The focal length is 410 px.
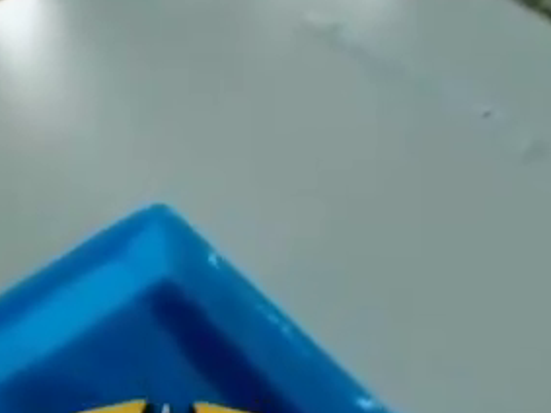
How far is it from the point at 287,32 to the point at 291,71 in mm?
91

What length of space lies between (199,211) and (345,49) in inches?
10.84

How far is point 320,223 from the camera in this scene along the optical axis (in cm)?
26.4

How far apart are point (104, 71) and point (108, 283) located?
26.7cm

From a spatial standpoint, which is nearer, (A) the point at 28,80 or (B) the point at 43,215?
(B) the point at 43,215

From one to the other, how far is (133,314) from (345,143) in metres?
0.203

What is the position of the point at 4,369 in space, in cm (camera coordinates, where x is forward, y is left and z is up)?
(15.8, 12.6, -8.2)

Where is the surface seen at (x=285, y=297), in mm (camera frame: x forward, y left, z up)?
(225, -6, -50)

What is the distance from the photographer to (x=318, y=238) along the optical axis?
0.255 m

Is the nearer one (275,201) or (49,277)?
(49,277)

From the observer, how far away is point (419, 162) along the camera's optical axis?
314mm

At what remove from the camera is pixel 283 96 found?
1.163 ft

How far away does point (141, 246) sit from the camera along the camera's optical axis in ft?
0.619

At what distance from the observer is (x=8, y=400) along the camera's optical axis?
6.20 inches

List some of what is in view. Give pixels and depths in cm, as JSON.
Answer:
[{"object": "container", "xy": [123, 337], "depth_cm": 19.4}]

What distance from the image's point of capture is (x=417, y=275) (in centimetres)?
24.4

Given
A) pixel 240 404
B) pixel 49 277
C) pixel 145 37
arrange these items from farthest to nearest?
pixel 145 37 > pixel 240 404 > pixel 49 277

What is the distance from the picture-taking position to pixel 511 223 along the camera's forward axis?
0.282 m
